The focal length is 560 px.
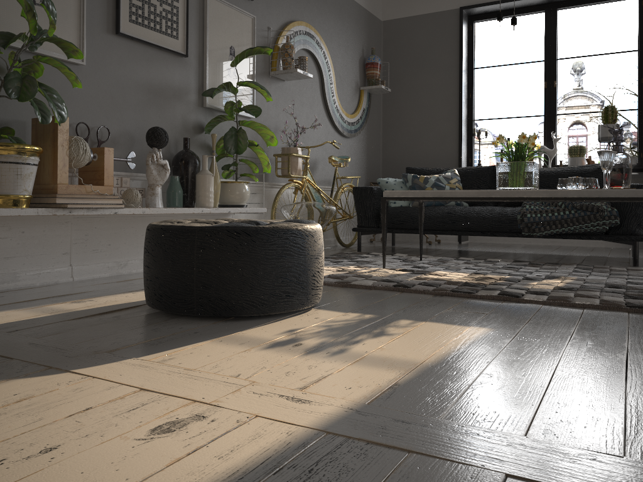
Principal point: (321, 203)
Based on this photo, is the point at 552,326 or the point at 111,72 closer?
the point at 552,326

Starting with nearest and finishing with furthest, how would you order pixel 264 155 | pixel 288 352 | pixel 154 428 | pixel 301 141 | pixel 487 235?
pixel 154 428
pixel 288 352
pixel 264 155
pixel 487 235
pixel 301 141

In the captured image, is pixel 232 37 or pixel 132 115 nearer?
pixel 132 115

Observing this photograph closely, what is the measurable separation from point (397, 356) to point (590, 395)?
1.61 ft

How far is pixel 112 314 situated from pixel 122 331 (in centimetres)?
33

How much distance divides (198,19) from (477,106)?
115 feet

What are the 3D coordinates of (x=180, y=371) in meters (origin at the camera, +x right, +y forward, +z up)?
(-0.35, 1.36, -0.41)

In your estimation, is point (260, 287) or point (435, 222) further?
point (435, 222)

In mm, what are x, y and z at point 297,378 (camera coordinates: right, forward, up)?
(-58, 1327, -419)

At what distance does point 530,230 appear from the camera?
4153mm

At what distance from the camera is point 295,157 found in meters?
4.48

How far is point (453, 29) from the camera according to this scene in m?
6.23

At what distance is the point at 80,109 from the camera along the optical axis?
302cm

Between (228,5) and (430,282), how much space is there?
2550 mm

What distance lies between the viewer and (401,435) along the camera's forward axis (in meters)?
1.00

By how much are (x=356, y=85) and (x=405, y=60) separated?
2.79 feet

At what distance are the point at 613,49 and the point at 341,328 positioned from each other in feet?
121

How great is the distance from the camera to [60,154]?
262 centimetres

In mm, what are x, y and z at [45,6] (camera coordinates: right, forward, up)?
(-1126, 2266, 802)

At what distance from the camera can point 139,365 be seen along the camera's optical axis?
1.41 meters

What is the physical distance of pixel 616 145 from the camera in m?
3.30

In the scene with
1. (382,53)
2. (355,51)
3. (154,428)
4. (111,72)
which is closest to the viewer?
(154,428)

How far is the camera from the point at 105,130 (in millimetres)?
3160
